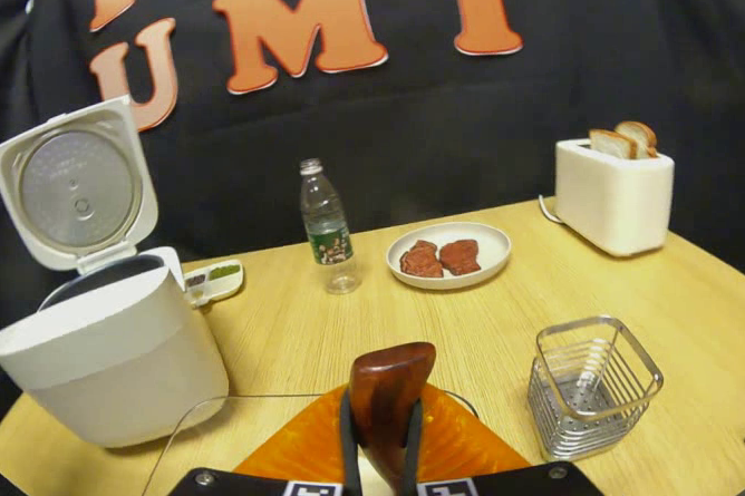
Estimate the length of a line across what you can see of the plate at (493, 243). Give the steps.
Actual size ~ 20.7 cm
Edges: (386, 255), (508, 255)
Apparent size = 508 - 386 = 122 px
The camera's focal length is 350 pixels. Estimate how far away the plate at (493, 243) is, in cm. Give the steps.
Depth = focal length * actual size / apparent size = 350 * 20.7 / 122 = 59.4 cm
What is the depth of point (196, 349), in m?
0.275
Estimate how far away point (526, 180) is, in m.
0.790
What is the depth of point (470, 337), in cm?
38.3
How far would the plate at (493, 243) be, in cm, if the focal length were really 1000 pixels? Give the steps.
Depth = focal length * actual size / apparent size = 1000 * 20.7 / 122 = 169.7 cm
